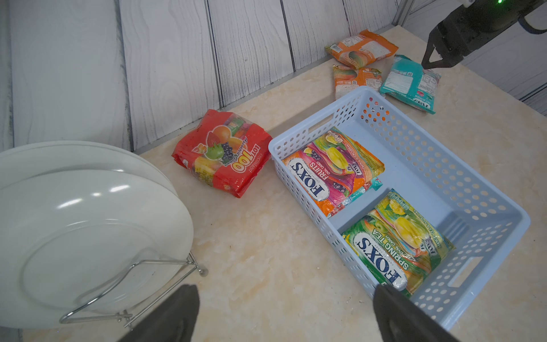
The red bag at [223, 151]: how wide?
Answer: ~14.9cm
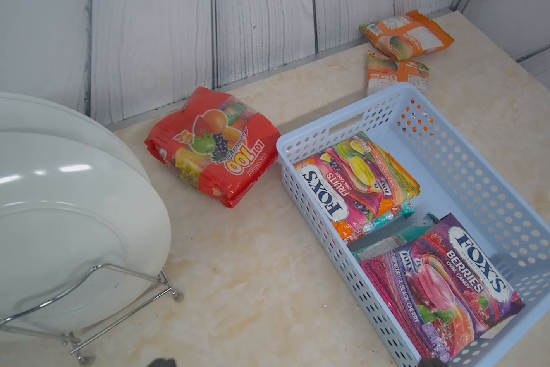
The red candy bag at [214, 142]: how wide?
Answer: ~15.2cm
